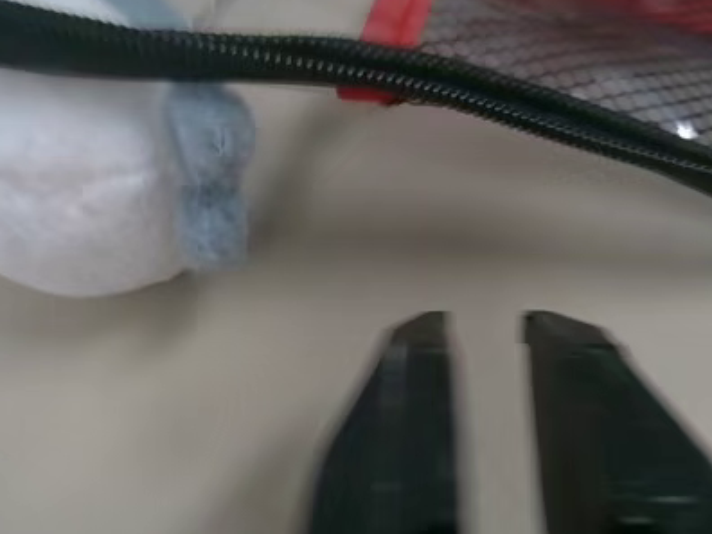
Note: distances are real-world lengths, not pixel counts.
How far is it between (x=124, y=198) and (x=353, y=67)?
0.044 m

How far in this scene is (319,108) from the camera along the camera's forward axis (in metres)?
0.173

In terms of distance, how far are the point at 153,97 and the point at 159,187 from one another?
1.5cm

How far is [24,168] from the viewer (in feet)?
0.391

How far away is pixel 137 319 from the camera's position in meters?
0.148

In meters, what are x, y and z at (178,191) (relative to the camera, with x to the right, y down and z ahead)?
(-0.030, -0.013, 0.126)

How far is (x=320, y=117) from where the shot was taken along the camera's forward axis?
17.1 cm

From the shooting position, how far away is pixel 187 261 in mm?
133

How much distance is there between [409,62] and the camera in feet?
0.388

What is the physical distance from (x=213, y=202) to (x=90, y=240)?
0.022 meters

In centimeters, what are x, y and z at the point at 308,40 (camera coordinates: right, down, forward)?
(-0.8, -3.8, 11.9)

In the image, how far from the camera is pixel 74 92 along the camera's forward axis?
0.388 ft

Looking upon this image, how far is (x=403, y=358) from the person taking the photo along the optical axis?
0.083 m

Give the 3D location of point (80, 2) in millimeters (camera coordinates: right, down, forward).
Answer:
(-47, -45, 126)

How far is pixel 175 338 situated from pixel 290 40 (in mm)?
62

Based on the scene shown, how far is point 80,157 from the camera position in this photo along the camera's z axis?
119mm
